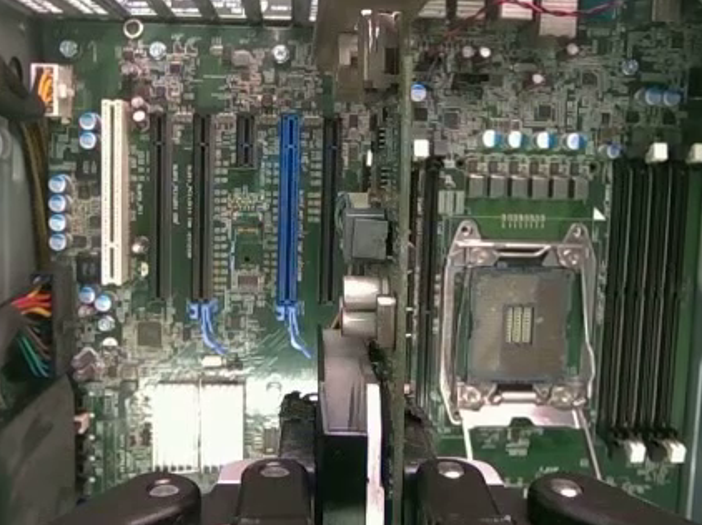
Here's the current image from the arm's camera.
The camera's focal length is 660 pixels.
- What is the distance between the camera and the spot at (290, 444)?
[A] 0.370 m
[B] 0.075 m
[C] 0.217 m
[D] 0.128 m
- D
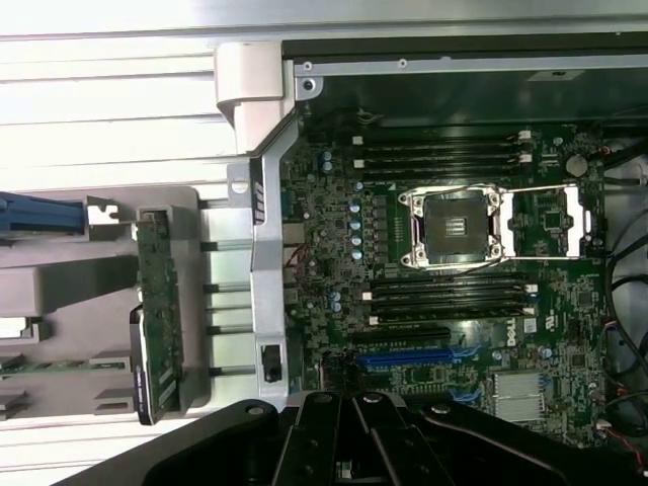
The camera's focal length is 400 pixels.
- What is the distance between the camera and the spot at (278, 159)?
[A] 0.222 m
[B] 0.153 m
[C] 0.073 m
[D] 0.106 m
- A
